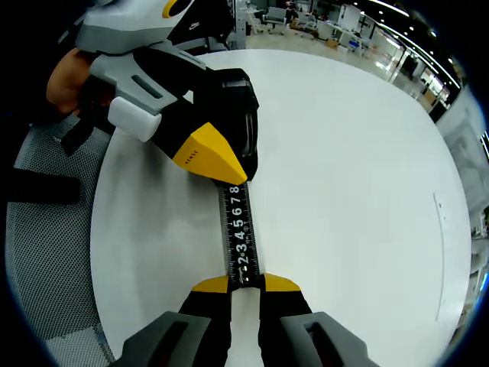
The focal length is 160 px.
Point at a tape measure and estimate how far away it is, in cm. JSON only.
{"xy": [237, 222], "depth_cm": 12.2}
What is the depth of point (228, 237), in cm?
11.8
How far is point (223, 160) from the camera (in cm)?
10.4
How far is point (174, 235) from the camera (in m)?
0.14
